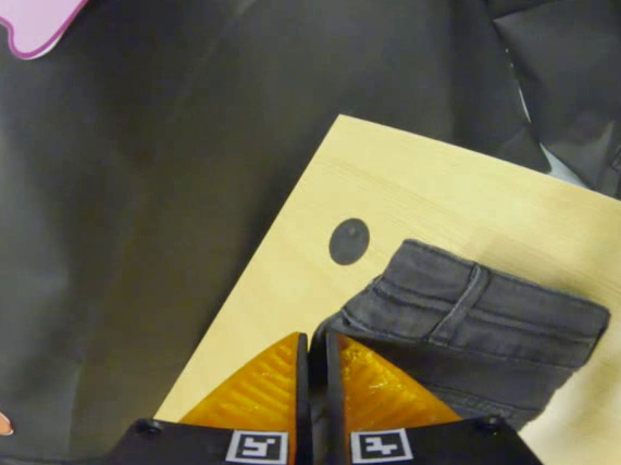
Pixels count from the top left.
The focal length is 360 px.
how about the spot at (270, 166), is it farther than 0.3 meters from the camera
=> yes
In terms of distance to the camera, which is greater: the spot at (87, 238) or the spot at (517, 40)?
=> spot at (517, 40)
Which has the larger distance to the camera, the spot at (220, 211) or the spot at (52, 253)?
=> spot at (220, 211)
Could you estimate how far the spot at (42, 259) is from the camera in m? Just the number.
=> 0.332
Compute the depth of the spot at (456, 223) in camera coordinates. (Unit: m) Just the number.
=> 0.282
